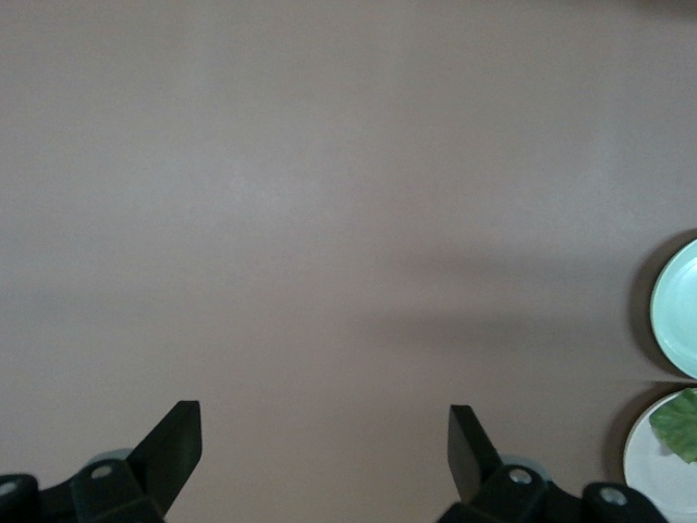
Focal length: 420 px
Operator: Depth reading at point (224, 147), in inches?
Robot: Point (224, 147) sits about 21.1 inches away.
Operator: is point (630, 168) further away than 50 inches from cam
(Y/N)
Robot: N
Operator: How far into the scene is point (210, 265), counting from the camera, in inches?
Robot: It's about 21.7 inches away.
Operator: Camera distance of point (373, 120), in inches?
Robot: It's about 20.8 inches away.
